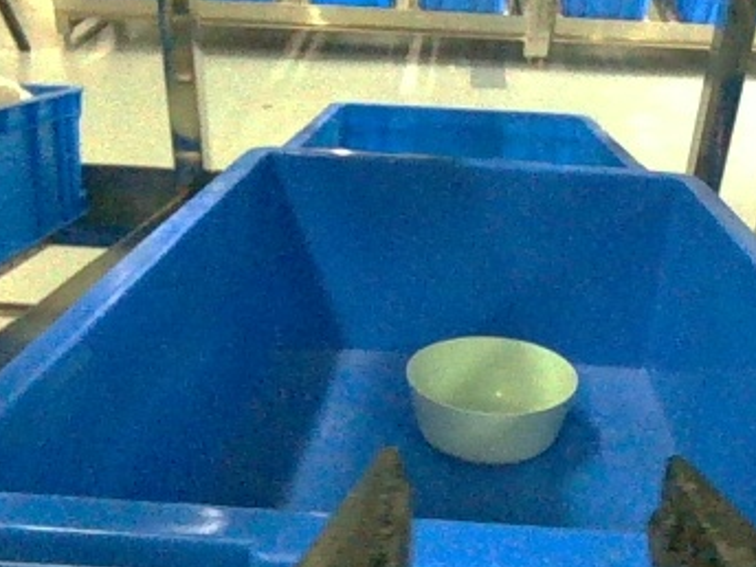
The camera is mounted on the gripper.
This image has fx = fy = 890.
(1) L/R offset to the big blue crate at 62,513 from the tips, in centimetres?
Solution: Something like 12 cm left.
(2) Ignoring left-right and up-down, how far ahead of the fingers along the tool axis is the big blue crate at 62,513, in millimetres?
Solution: 105 mm along the approach axis.
